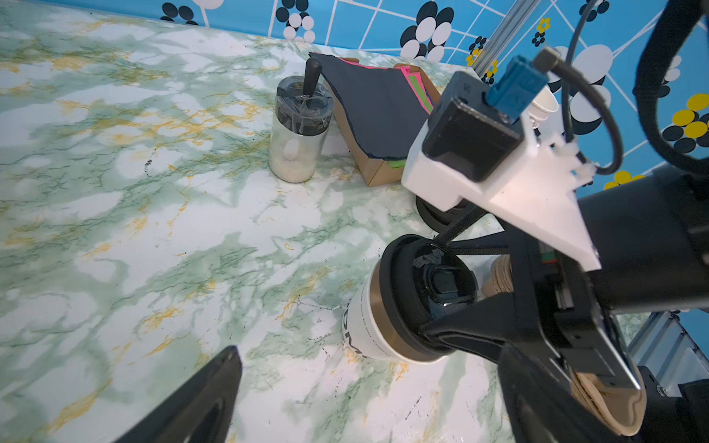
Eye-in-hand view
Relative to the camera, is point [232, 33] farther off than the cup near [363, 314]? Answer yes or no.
yes
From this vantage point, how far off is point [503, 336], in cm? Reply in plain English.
The range from the camera to point [503, 336] is 11.9 cm.
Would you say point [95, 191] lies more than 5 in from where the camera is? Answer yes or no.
yes
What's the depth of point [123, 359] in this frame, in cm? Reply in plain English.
From where the picture was taken, point [123, 359] is about 23.1 cm away.
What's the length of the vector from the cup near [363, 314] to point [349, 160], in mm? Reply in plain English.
Taking depth into account, the cup near [363, 314] and point [349, 160] are 251 mm apart.
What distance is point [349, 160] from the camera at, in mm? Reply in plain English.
Looking through the camera, point [349, 160] is about 410 mm away.
